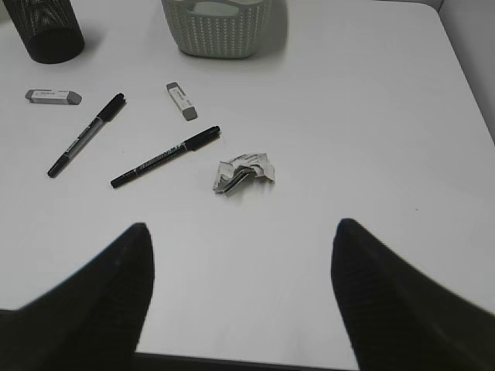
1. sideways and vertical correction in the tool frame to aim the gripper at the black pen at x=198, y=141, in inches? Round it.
The in-plane displacement from the gripper axis to the black pen at x=198, y=141 amounts to 2 in to the left and 3 in down.
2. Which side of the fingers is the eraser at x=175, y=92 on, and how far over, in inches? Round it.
Laterally, the eraser at x=175, y=92 lies away from the gripper tips by 3 in to the left.
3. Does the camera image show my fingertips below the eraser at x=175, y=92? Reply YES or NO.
YES.
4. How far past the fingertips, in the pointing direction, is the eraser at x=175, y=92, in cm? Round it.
The approach depth from the fingertips to the eraser at x=175, y=92 is about 39 cm.
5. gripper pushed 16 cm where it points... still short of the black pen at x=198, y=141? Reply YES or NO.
YES
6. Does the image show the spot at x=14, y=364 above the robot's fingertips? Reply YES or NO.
NO.
